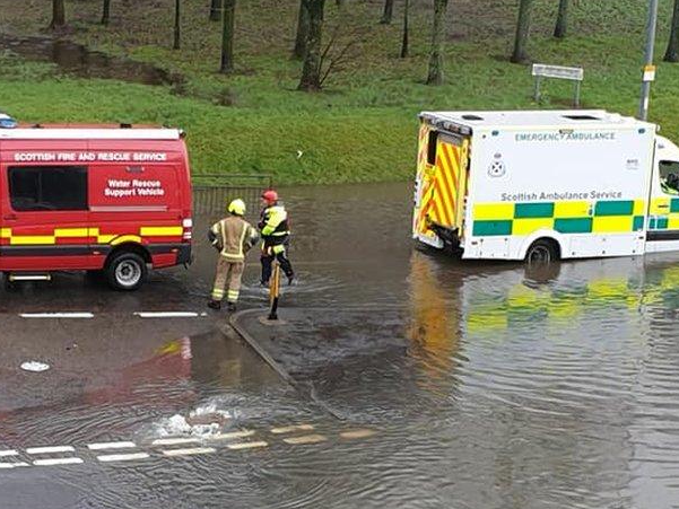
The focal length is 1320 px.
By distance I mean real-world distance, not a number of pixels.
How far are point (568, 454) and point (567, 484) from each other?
788 mm

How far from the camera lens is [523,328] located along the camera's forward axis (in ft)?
59.0

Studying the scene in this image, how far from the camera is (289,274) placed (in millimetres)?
17957

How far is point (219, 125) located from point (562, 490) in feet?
64.4

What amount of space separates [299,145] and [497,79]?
36.4 ft

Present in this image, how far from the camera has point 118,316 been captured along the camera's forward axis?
1785 cm

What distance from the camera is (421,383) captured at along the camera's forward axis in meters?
15.5

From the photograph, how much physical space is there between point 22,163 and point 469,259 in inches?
295

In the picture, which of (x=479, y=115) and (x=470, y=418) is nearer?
(x=470, y=418)

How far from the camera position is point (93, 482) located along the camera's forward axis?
39.7ft

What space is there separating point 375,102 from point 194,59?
7473 millimetres

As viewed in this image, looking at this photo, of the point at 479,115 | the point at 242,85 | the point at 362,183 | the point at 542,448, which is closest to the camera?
the point at 542,448

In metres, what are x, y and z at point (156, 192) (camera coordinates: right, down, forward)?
(-2.62, -0.89, 18.85)

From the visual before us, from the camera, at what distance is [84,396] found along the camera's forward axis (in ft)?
47.6

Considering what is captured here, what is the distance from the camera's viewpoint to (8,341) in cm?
1635

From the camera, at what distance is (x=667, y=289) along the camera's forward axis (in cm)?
2066

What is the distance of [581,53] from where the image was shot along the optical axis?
44526 millimetres

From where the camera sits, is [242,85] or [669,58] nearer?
[242,85]

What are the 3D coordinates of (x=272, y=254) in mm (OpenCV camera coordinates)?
(-914, 0, 18134)

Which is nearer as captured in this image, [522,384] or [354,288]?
[522,384]

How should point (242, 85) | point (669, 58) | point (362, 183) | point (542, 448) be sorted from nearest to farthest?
1. point (542, 448)
2. point (362, 183)
3. point (242, 85)
4. point (669, 58)

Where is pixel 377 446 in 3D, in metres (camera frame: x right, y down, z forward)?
(0.39, 1.93, 13.35)

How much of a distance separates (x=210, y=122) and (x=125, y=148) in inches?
489
